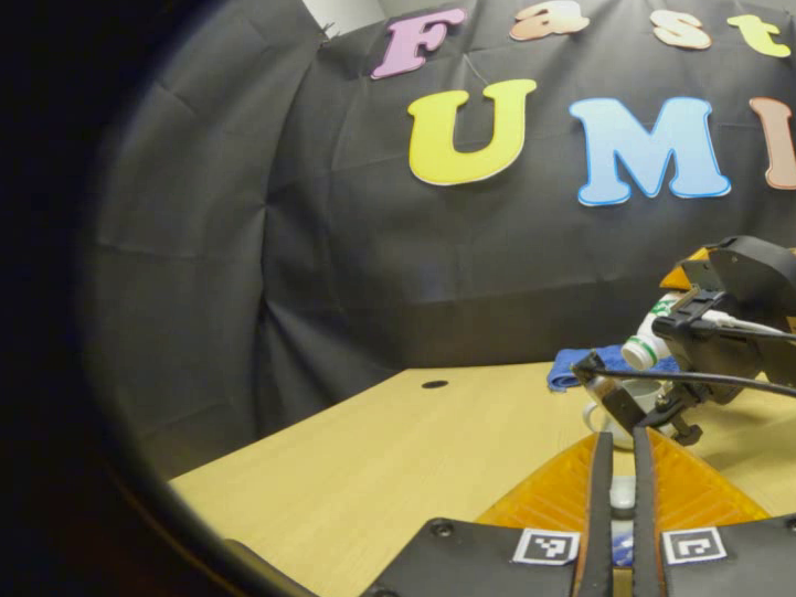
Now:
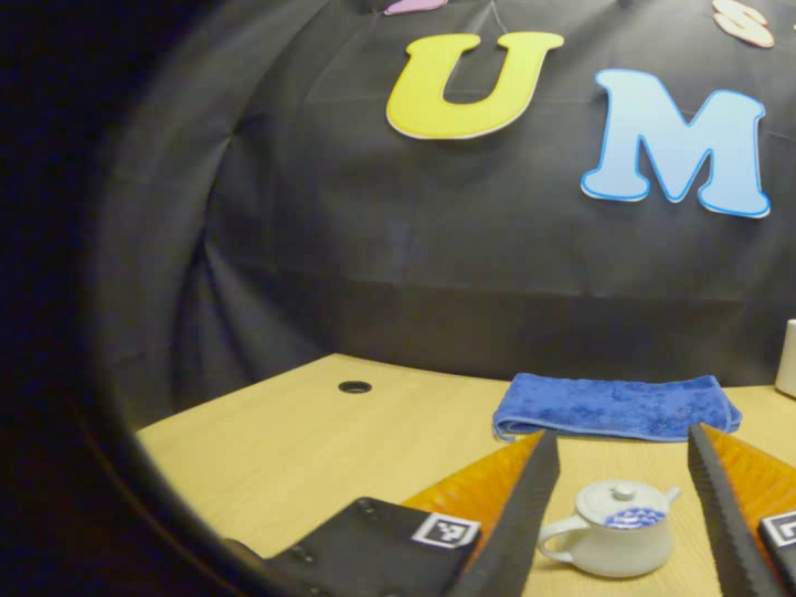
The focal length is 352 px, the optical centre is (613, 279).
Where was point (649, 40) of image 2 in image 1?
[604, 66]
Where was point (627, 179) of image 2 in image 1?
[612, 186]
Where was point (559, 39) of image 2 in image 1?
[532, 83]
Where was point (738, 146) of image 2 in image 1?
[694, 142]
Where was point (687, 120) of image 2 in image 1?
[648, 130]
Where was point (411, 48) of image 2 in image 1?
[411, 109]
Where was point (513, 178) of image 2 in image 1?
[525, 202]
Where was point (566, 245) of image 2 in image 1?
[578, 245]
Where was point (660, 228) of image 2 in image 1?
[646, 219]
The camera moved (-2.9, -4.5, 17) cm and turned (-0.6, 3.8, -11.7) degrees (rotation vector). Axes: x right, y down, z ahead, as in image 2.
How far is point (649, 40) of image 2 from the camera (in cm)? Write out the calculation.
In image 1: (604, 66)
Lens distortion: too large to triangulate
Estimated depth ≈ 61.0 cm
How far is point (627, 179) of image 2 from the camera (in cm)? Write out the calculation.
In image 1: (612, 186)
Lens distortion: too large to triangulate
Estimated depth ≈ 59.1 cm
